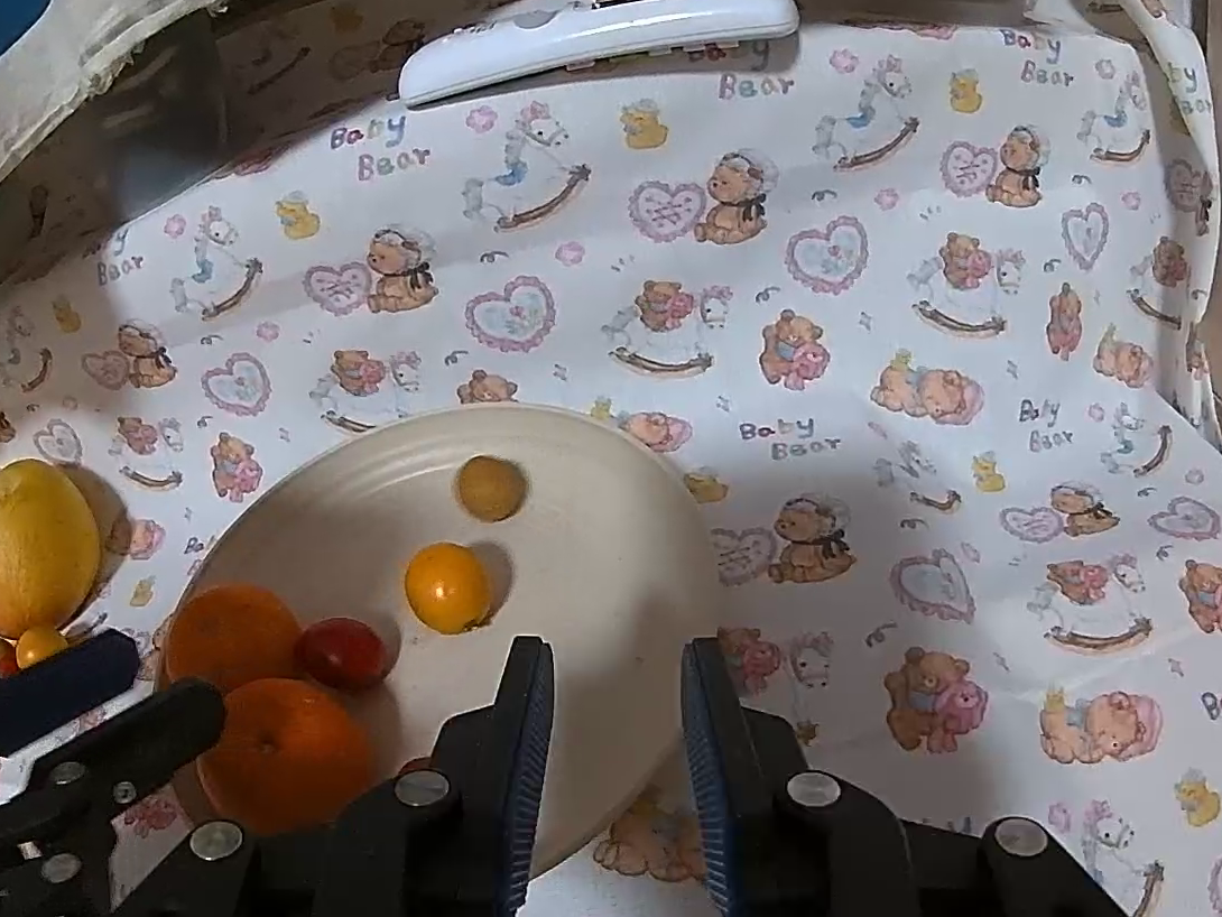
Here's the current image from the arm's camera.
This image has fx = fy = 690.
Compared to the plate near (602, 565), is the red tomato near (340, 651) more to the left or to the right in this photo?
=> left
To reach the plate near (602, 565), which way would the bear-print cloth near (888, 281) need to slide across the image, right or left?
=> left
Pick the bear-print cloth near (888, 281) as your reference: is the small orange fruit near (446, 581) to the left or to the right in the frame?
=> left
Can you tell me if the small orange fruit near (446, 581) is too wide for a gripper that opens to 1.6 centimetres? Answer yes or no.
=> yes
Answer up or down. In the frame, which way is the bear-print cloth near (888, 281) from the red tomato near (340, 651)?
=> up
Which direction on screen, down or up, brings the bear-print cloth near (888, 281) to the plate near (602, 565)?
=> down
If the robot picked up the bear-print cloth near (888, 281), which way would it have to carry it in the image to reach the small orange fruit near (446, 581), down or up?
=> down
